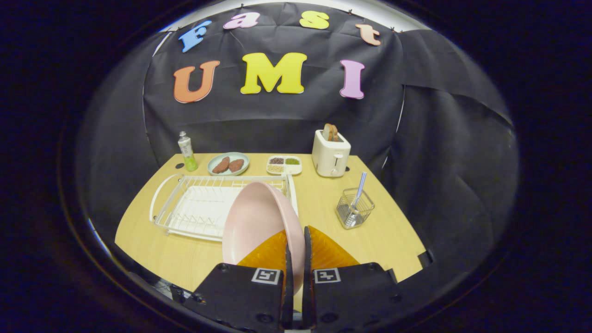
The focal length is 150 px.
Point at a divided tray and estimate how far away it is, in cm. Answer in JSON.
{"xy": [284, 164], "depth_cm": 67.9}
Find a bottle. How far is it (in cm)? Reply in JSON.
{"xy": [187, 151], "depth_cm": 53.4}
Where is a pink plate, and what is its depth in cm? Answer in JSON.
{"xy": [256, 222], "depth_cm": 22.6}
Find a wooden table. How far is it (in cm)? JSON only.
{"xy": [323, 208], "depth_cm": 47.4}
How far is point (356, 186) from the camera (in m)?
0.594
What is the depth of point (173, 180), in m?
0.521
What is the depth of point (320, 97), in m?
0.735
